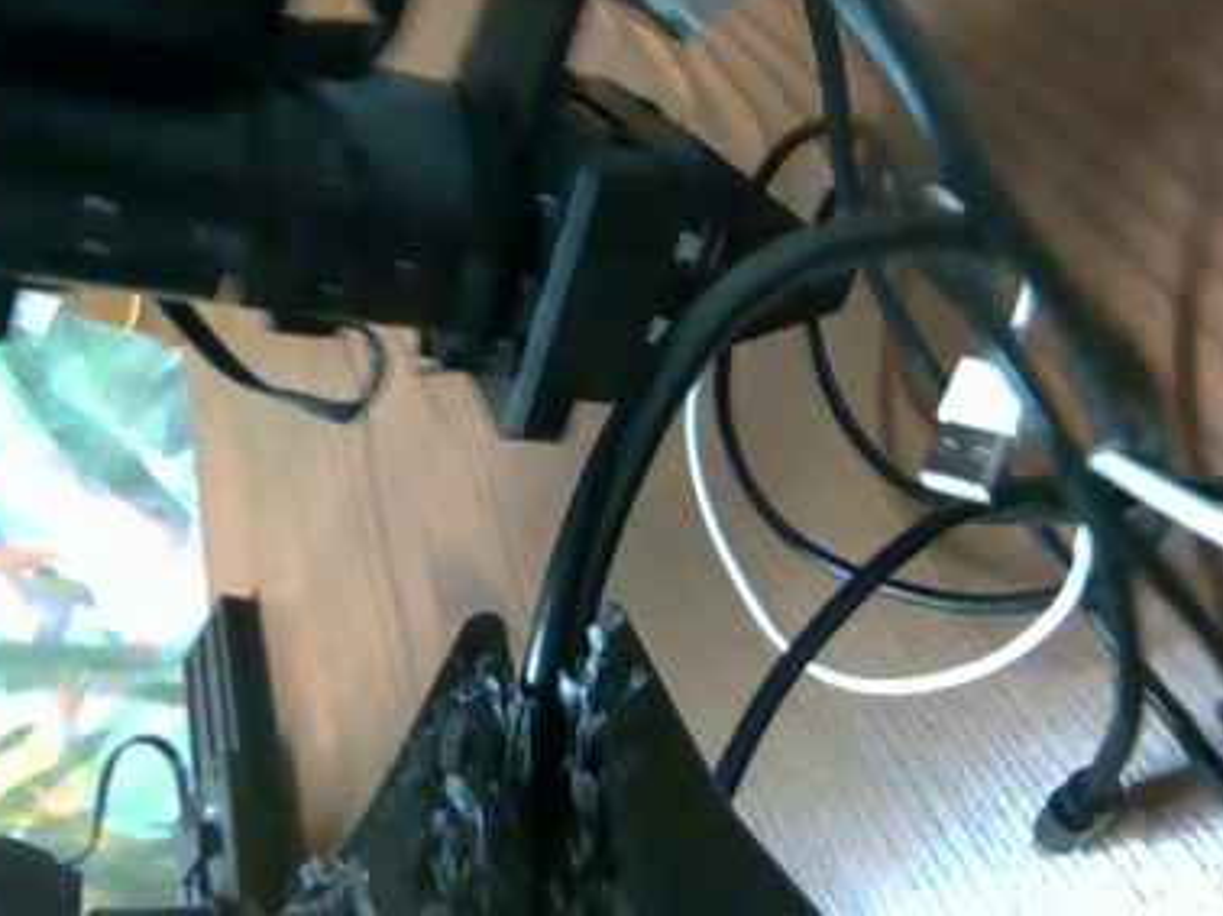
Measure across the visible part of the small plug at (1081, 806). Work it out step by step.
Actual size ≈ 2.0 cm
Edge pixels: (1041, 848), (1105, 783)
Size in the image = √((1105 − 1041)² + (848 − 783)²) = 91 px
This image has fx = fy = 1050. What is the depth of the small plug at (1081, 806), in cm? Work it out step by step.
Depth = focal length × actual size / size in the image = 1050 × 2.0 / 91 = 23.1 cm
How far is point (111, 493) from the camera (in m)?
1.020
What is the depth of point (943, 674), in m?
0.248
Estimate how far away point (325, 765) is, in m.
0.491
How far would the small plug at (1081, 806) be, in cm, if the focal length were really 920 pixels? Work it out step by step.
Depth = focal length × actual size / size in the image = 920 × 2.0 / 91 = 20.2 cm
